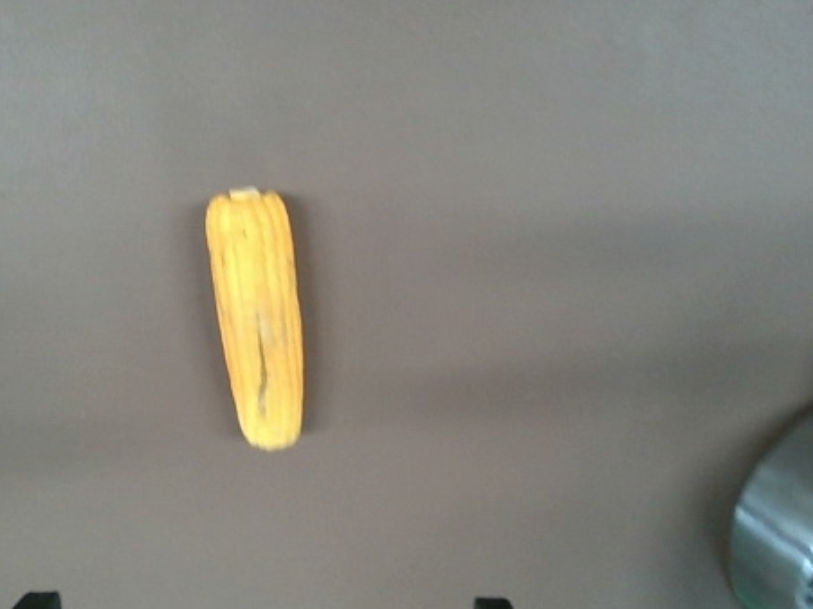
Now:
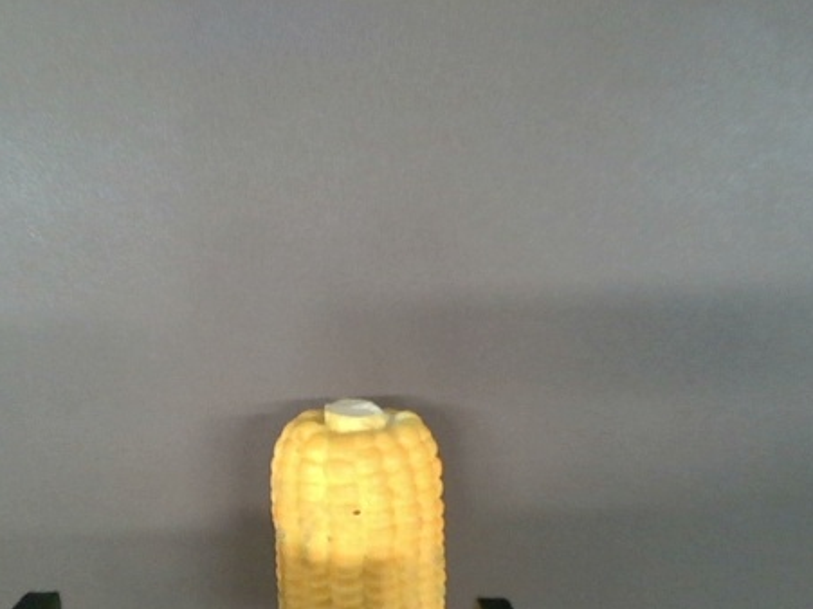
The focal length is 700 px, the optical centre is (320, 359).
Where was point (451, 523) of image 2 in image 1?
[305, 257]
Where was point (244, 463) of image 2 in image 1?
[194, 232]
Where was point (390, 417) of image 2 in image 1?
[261, 192]
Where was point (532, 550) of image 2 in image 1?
[348, 269]
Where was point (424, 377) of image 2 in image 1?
[284, 178]
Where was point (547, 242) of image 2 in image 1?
[341, 101]
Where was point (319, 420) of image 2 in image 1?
[226, 194]
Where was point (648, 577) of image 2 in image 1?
[409, 279]
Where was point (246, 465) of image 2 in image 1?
[195, 233]
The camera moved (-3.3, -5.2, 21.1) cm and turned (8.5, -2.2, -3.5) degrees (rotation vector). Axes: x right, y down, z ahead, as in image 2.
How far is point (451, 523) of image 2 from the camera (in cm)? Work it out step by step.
In image 1: (305, 257)
Lens distortion: small
Without the rotation = (305, 257) rotated by (-8.5, 2.2, 3.5) degrees = (335, 362)
Shift in y = 362 - 523 = -161 px
Pixels from centre = 362 - 359 = 3 px
Depth = (focal length * move down - pixels from centre * move ahead) / shift = (700 * (-5.2) - 3 * 21.1) / (-161) = (-3640 - 63.3) / (-161) = -3703.3 / (-161) = 23.0 cm
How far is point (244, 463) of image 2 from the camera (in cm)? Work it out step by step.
In image 1: (194, 232)
Lens distortion: small
Without the rotation = (194, 232) rotated by (-8.5, 2.2, 3.5) degrees = (228, 331)
Shift in y = 331 - 463 = -132 px
Pixels from centre = 331 - 359 = -28 px
Depth = (focal length * move down - pixels from centre * move ahead) / shift = (700 * (-5.2) - (-28) * 21.1) / (-132) = (-3640 - (-590.8)) / (-132) = -3049.2 / (-132) = 23.1 cm
